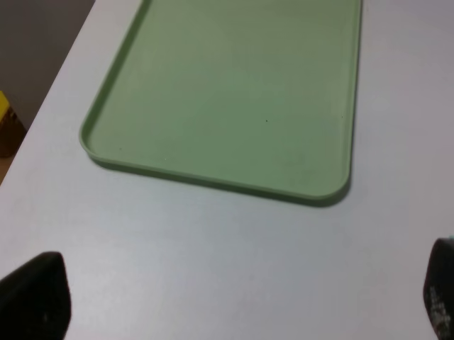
Question: Tell me how far the end effector's fingertips are from the tray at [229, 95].
Answer: 33.9 centimetres

